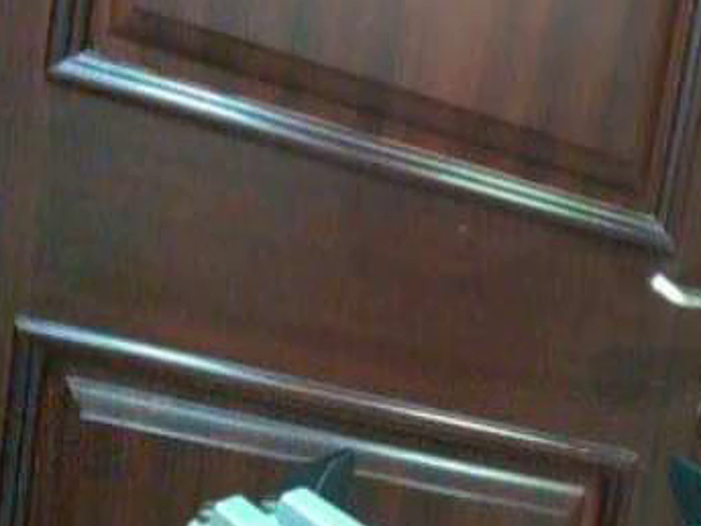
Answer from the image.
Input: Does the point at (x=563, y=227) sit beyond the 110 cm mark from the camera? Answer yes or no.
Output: no
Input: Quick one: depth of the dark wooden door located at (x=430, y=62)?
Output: 46.0 cm
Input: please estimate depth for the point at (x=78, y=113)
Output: 47.4 cm
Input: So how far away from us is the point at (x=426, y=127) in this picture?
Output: 46.4 cm
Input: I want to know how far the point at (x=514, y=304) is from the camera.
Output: 47.2 cm
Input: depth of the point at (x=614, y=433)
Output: 47.7 cm
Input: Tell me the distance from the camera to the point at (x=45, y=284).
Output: 48.6 cm
